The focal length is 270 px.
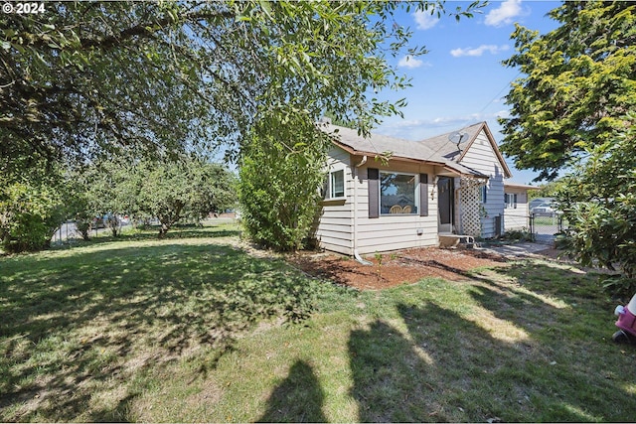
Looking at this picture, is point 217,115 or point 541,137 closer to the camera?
point 217,115

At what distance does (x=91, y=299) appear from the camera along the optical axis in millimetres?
4305

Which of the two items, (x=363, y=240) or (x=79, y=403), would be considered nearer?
(x=79, y=403)

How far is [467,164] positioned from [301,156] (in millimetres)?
11103

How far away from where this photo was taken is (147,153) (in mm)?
4844

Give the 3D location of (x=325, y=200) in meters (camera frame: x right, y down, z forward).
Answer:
(0.24, -0.38, 8.54)

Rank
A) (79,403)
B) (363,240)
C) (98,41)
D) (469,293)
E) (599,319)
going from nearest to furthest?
(79,403), (98,41), (599,319), (469,293), (363,240)

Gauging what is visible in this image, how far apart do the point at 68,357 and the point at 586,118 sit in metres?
11.4

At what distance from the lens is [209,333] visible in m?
3.27

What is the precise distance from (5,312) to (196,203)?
36.2 feet

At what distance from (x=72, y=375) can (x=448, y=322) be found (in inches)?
162

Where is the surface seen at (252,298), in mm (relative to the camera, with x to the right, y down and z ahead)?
(-1079, 1433, 4406)

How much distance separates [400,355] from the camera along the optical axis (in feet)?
8.97

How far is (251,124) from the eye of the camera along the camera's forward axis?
3.57 m

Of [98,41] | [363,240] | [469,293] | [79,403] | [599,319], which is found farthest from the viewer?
[363,240]

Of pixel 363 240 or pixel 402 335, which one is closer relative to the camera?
pixel 402 335

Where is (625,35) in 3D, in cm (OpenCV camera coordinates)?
(805, -463, 695)

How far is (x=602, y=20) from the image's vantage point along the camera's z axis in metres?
7.19

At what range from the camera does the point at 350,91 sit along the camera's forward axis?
11.3 ft

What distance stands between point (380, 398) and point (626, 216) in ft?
12.2

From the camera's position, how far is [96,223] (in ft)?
48.4

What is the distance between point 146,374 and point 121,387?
201mm

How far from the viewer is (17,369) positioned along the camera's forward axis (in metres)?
2.54
